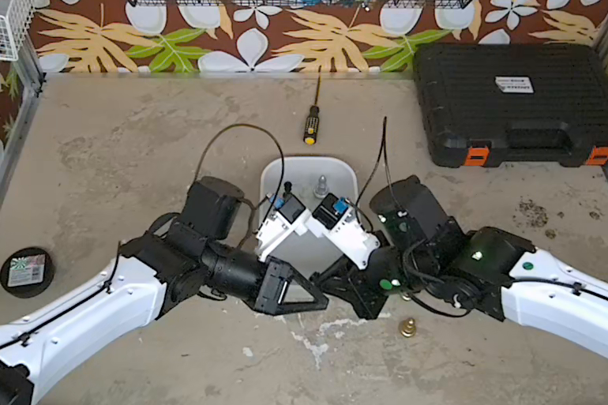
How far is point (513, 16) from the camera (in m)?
1.159
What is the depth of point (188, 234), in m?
0.669
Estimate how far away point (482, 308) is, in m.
0.581
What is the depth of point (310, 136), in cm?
111.2
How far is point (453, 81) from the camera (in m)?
1.123
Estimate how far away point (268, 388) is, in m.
0.844
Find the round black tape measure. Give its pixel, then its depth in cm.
(27, 272), 93.0 cm
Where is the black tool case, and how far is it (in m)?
(497, 105), 1.111 m
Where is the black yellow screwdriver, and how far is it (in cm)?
(313, 122), 112.5 cm
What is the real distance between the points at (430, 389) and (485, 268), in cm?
36.3
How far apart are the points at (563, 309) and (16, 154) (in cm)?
101.3
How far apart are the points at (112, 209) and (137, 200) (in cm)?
4.6
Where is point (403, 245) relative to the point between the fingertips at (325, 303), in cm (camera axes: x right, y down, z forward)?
7.8, -9.5, -10.7
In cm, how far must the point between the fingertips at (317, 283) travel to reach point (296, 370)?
17.0
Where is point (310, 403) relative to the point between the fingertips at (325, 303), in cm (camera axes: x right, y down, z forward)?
-1.5, 16.8, 8.7
